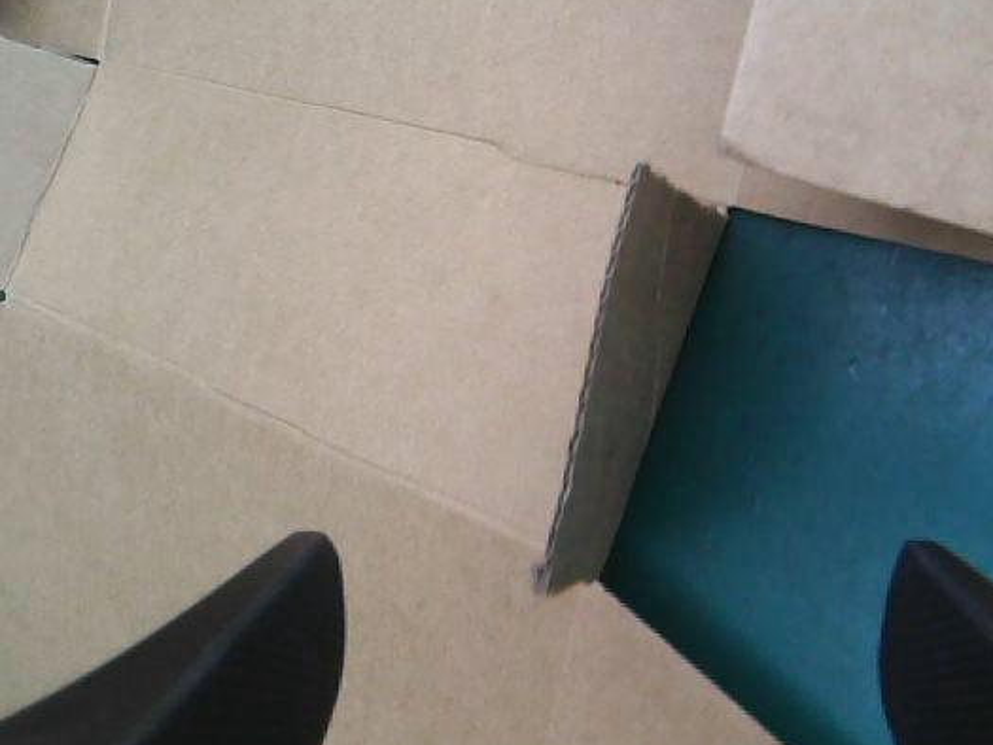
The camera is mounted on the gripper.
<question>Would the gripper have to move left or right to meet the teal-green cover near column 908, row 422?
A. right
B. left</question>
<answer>A.</answer>
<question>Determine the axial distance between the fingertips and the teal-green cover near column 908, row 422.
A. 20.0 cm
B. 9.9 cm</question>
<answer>B.</answer>
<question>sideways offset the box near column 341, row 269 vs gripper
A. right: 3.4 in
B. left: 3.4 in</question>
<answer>B.</answer>
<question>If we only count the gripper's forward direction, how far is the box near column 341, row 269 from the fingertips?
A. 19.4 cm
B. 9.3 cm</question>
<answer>A.</answer>
